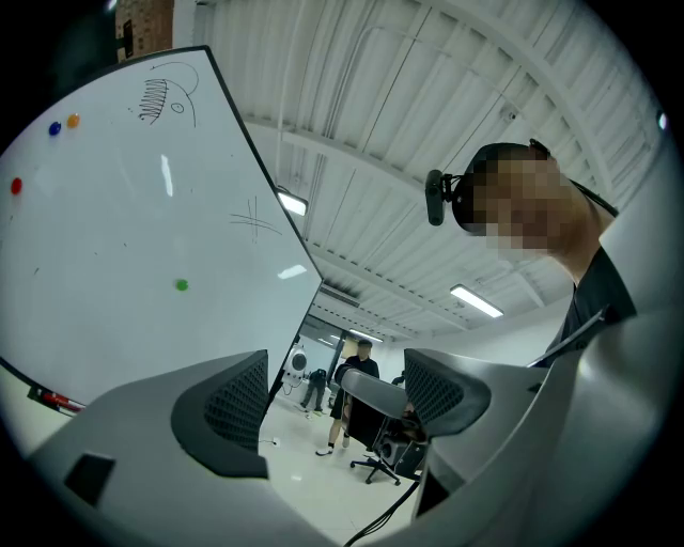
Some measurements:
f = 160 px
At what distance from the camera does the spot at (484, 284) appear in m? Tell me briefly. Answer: The spot at (484, 284) sits about 2.1 metres away.
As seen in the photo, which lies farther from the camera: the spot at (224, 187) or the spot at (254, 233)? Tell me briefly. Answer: The spot at (254, 233) lies farther out.
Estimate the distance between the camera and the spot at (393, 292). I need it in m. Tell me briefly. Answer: Maybe 2.9 metres.
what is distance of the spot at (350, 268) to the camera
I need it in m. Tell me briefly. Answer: It's about 2.9 metres away.
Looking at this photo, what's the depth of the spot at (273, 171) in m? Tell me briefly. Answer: About 1.7 metres from the camera.
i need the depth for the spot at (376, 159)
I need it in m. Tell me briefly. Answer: Close to 1.3 metres.
